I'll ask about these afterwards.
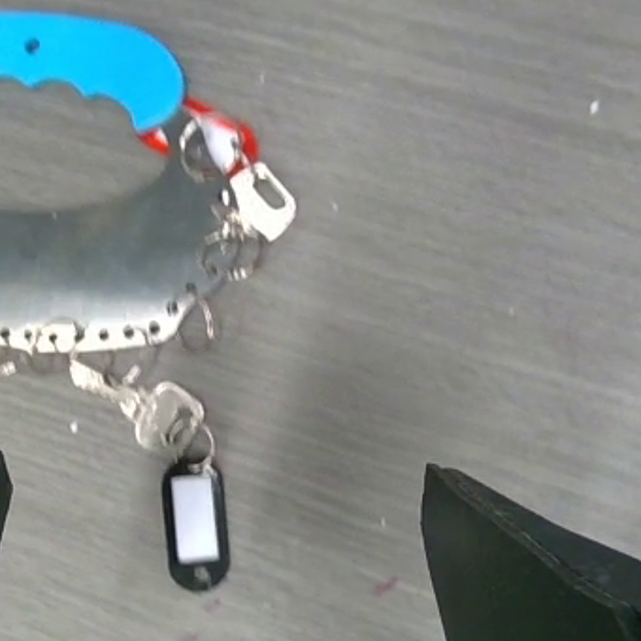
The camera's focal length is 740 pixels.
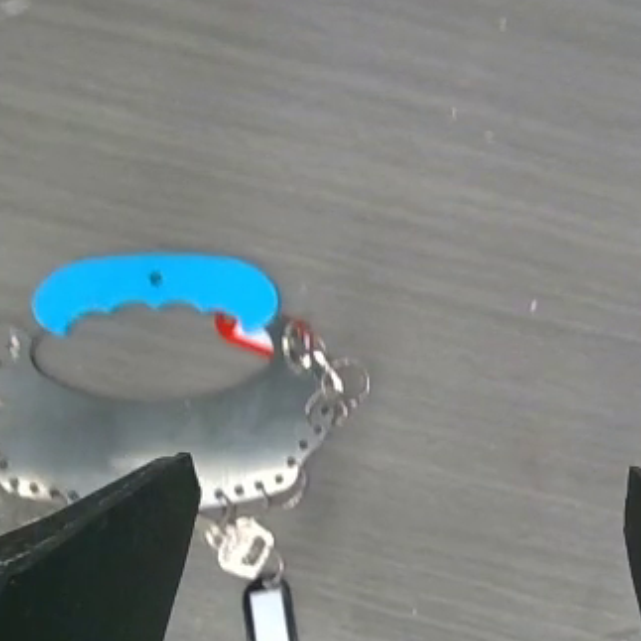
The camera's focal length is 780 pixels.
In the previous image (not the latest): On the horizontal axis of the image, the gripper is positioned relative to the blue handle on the right.
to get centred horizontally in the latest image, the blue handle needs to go right.
